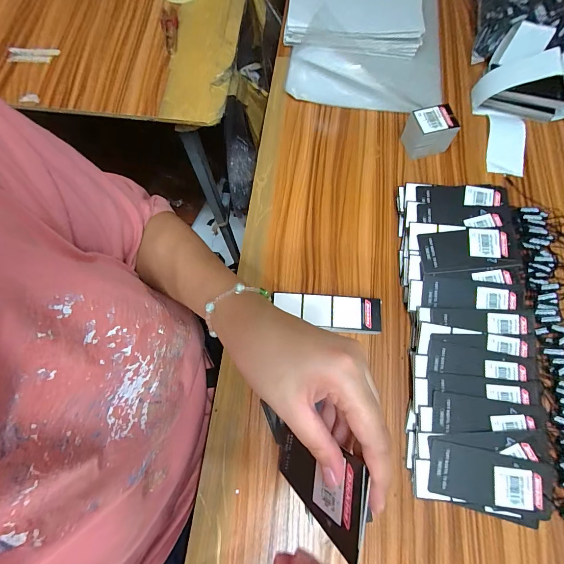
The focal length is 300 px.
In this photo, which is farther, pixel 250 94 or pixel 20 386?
pixel 250 94

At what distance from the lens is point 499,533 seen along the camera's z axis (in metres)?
0.29

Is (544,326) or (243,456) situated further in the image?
(544,326)

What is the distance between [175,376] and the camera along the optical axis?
30.9cm

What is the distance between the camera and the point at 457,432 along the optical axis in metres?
0.30

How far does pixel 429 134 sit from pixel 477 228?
0.438ft

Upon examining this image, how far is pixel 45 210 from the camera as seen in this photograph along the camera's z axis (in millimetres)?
196

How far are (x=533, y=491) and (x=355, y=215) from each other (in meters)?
0.33

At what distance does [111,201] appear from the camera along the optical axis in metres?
0.26

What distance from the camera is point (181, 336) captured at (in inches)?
11.74

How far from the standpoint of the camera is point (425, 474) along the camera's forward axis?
298 millimetres

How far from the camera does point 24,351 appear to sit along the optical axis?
0.557ft

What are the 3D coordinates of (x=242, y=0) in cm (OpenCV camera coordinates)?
(-6.6, -47.2, 51.0)

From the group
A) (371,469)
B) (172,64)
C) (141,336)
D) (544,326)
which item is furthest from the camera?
(172,64)

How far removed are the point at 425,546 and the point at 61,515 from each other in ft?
1.01

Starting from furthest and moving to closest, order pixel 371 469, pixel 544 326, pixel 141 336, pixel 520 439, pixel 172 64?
pixel 172 64, pixel 544 326, pixel 520 439, pixel 141 336, pixel 371 469

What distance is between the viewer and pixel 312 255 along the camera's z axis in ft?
1.25

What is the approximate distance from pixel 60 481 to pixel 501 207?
1.595 ft

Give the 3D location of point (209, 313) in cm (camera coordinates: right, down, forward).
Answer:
(-5.1, 2.2, 21.4)

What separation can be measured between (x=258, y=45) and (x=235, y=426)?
2.414ft

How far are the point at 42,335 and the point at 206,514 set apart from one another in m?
0.24

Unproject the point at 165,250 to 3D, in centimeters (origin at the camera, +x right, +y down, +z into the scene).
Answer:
(-10.8, -2.9, 28.0)
